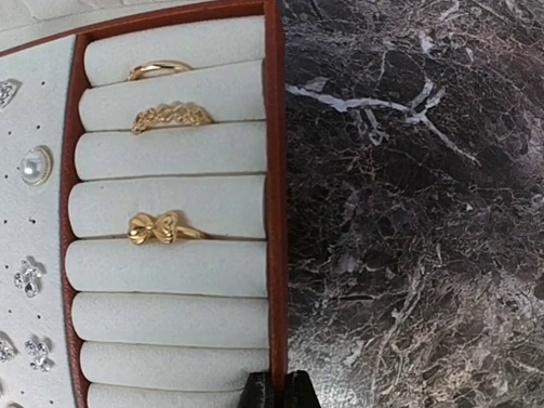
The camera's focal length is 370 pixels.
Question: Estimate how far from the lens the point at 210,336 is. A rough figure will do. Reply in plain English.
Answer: The point at 210,336 sits about 0.09 meters away.

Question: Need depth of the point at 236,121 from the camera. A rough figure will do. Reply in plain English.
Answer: The point at 236,121 sits about 0.09 meters away.

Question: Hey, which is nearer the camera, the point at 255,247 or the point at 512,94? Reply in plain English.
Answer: The point at 255,247 is in front.

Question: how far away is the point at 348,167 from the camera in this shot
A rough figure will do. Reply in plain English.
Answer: The depth is 0.19 meters.

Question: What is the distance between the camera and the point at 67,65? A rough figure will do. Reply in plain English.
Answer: It's roughly 0.10 meters from the lens.

